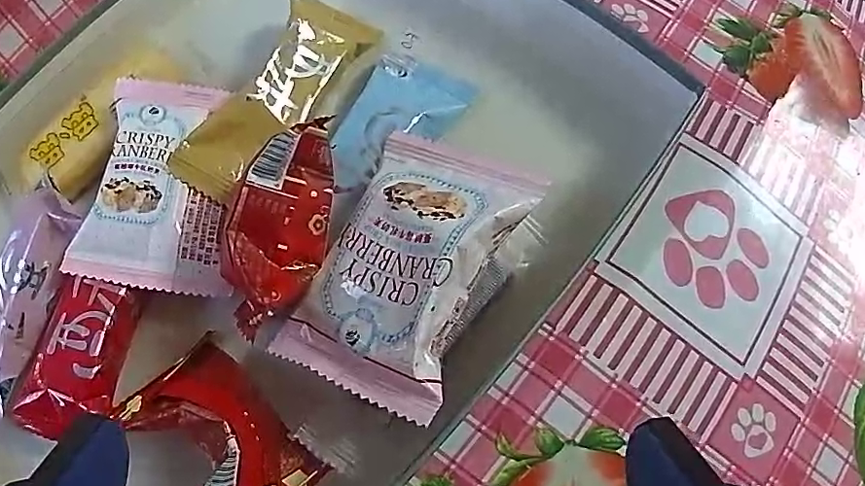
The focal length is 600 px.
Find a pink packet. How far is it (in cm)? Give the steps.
Position in the image: (428, 233)
Edges: (348, 389), (470, 157)
Span in the image = sqrt((470 - 348)**2 + (389 - 157)**2) = 262 px
True span ~ 7.6 cm
Depth = focal length * true span / span in the image = 600 * 7.6 / 262 = 17.4 cm
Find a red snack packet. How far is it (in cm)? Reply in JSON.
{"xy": [207, 396], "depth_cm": 15.9}
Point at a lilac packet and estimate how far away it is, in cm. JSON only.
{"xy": [23, 281], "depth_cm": 18.1}
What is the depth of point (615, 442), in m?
0.17
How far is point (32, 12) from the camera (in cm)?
22.1
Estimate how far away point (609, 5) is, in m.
0.23
